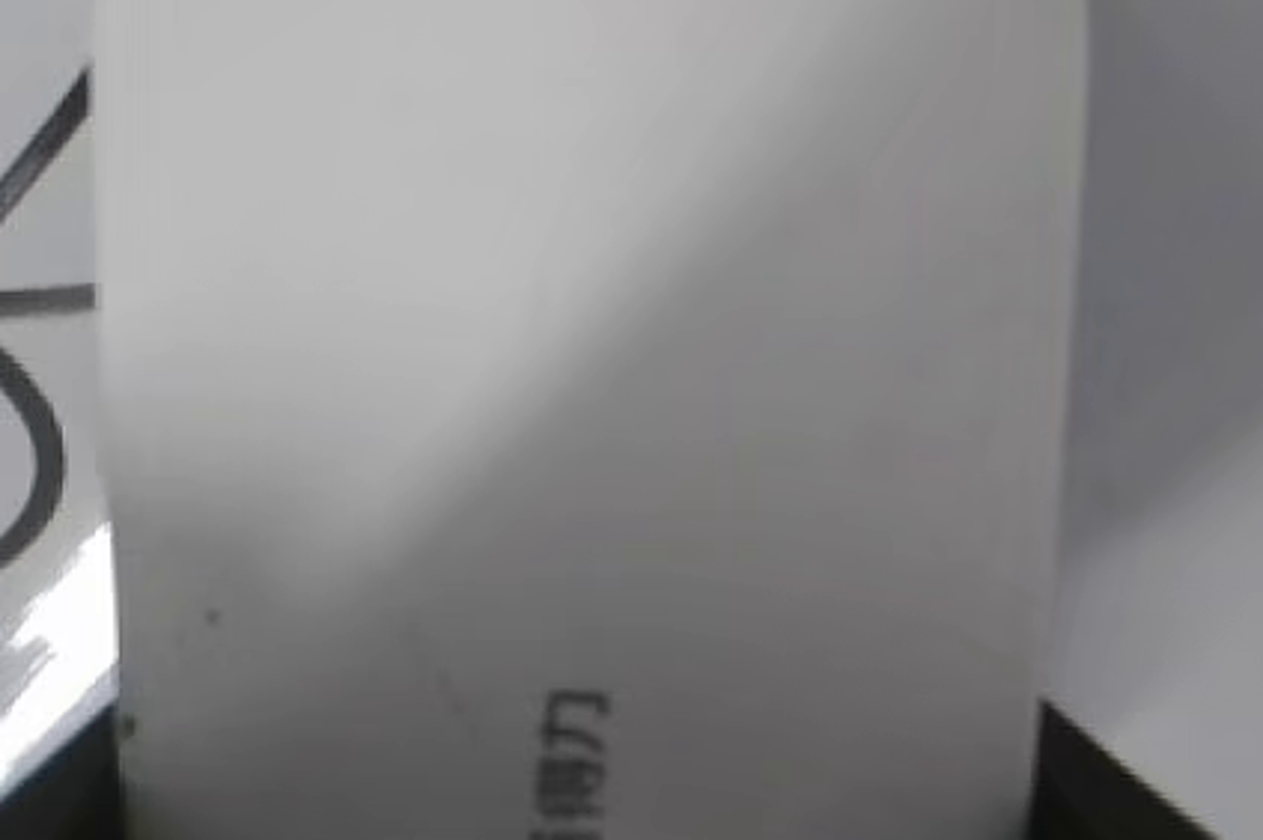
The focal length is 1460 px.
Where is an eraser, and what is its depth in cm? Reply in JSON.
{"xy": [591, 492], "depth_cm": 9.3}
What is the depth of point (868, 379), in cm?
9.3
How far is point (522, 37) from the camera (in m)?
0.089
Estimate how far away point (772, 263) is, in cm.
9.1
